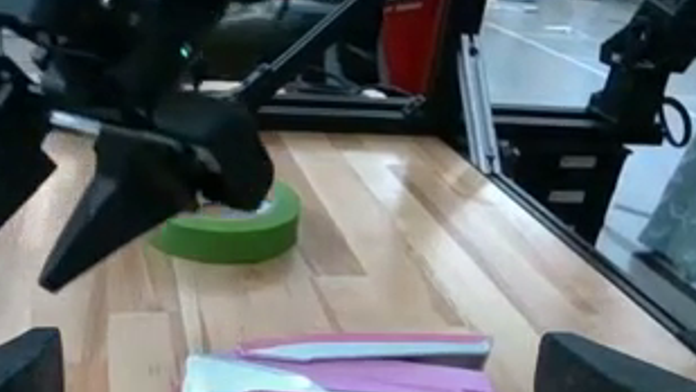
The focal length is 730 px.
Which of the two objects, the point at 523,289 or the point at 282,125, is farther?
the point at 282,125

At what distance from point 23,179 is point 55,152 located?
0.966ft

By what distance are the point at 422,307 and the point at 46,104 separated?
267mm

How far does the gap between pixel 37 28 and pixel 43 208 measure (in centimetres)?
26.2

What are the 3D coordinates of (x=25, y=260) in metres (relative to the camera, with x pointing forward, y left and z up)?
(0.457, 0.213, -0.042)

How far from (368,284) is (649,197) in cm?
283.6

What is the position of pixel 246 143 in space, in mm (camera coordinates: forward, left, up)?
(325, 46, 23)

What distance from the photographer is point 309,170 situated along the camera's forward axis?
2.281 feet

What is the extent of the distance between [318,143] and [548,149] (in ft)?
0.949

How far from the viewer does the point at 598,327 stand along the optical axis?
50.2 centimetres

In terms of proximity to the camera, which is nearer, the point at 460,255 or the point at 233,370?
the point at 233,370

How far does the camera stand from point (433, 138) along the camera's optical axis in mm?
839

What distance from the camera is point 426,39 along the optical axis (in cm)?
83.6

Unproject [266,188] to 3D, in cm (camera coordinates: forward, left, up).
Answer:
(34.2, 3.9, 0.3)

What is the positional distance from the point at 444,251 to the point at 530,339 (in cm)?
12.0

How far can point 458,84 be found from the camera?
32.19 inches

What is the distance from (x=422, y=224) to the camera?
2.017 ft

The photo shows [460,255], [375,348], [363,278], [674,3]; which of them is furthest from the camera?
[674,3]

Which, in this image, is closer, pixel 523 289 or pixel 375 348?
pixel 375 348

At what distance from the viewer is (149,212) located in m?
0.336

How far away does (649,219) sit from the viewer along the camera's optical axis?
9.762 ft

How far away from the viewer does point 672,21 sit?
0.879 m

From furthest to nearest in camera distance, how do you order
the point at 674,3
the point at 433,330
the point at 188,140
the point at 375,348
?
the point at 674,3 → the point at 433,330 → the point at 375,348 → the point at 188,140
